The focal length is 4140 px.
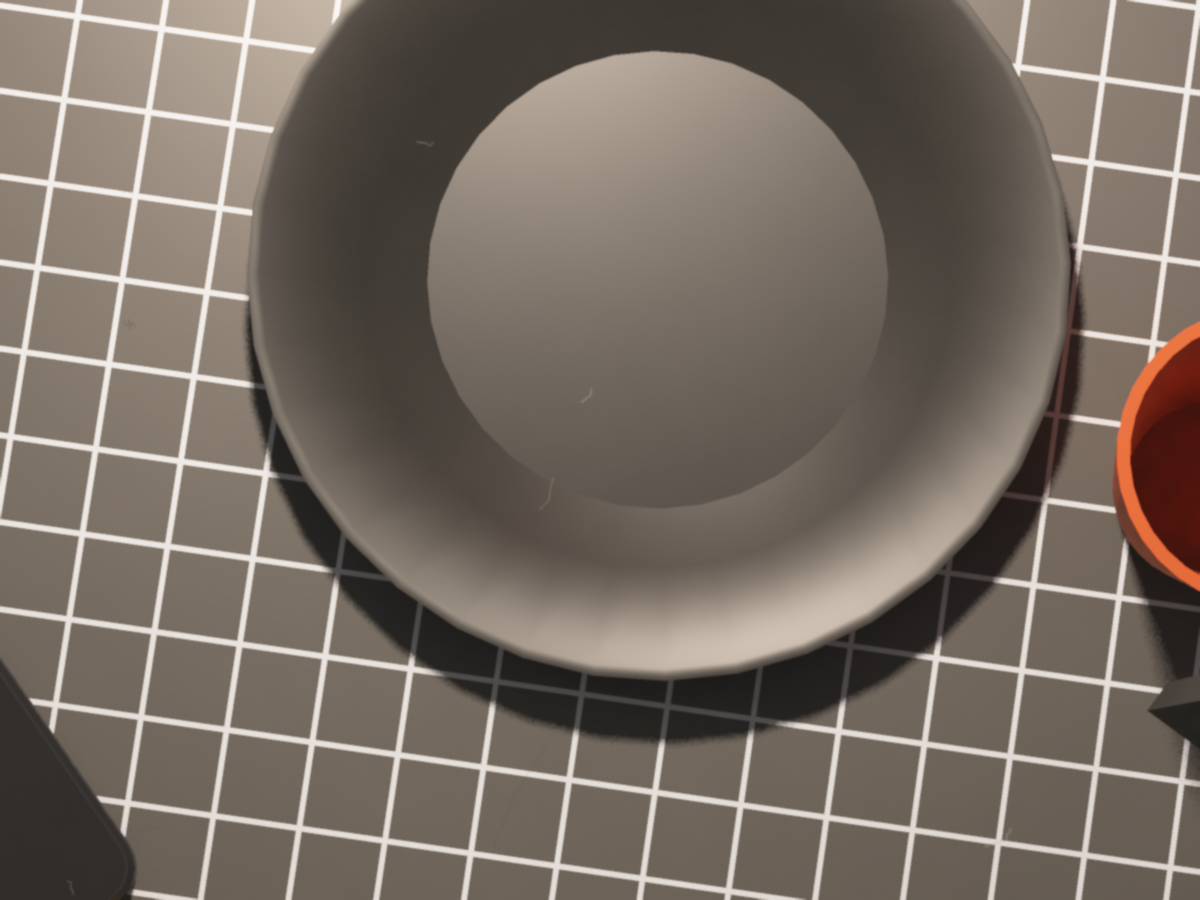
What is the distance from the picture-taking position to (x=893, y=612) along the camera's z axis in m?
1.029

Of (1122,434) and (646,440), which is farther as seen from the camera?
(646,440)

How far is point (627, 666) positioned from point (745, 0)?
0.557ft

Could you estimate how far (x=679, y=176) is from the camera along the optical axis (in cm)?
103.5

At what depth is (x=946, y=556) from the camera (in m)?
1.007

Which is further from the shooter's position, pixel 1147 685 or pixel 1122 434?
pixel 1147 685

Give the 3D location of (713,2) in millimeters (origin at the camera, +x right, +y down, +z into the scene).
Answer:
(28, -112, 1034)

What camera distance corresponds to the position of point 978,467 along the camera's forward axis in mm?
1012

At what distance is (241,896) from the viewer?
1023mm

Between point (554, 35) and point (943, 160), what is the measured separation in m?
0.102

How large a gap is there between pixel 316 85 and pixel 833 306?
140 millimetres

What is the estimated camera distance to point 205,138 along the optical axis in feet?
3.411

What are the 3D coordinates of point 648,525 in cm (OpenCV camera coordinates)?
(1.2, 1.9, 102.5)

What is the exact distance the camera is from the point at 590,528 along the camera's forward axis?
1.024 meters

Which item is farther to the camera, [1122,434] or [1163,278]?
[1163,278]

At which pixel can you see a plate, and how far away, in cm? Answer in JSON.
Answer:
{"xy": [658, 312], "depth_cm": 103.2}

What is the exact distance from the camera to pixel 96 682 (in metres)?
1.028

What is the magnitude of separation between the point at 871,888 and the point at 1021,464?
0.366 ft
